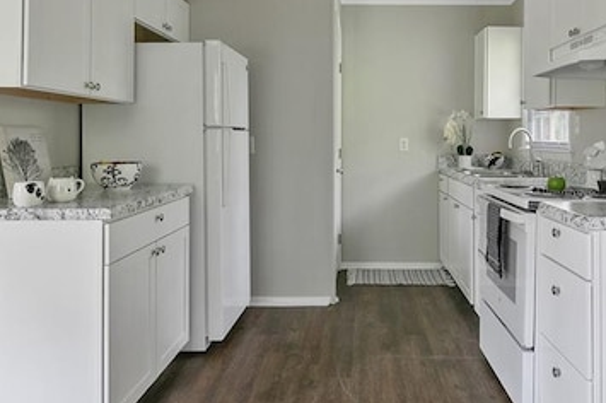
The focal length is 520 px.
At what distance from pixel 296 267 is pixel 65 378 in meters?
1.93

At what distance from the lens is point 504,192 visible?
248cm

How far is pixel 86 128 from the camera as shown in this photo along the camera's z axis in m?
2.98

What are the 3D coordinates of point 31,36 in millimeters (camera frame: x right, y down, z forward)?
(-993, -620, 2018)

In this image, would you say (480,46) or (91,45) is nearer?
(91,45)

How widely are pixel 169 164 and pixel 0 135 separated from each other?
2.73ft

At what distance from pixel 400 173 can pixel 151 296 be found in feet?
9.40

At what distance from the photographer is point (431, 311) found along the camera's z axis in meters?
3.66

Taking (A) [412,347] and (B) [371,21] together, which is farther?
(B) [371,21]

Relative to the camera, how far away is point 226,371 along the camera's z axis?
9.37 feet

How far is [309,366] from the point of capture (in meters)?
2.86

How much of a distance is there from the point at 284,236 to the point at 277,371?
1180 millimetres

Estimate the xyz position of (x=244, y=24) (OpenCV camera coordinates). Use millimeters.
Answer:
(-403, -1267, 3681)

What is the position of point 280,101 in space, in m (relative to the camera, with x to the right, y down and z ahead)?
(-0.15, -0.73, 3.73)

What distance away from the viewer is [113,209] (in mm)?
2055

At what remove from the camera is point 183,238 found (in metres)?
2.88

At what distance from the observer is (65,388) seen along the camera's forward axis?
6.87 feet

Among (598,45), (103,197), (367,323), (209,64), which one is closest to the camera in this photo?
(598,45)

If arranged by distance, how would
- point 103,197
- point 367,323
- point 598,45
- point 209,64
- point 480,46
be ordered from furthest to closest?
1. point 480,46
2. point 367,323
3. point 209,64
4. point 103,197
5. point 598,45

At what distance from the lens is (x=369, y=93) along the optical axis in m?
4.75

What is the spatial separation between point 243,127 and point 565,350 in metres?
2.25

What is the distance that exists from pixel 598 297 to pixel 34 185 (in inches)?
80.8
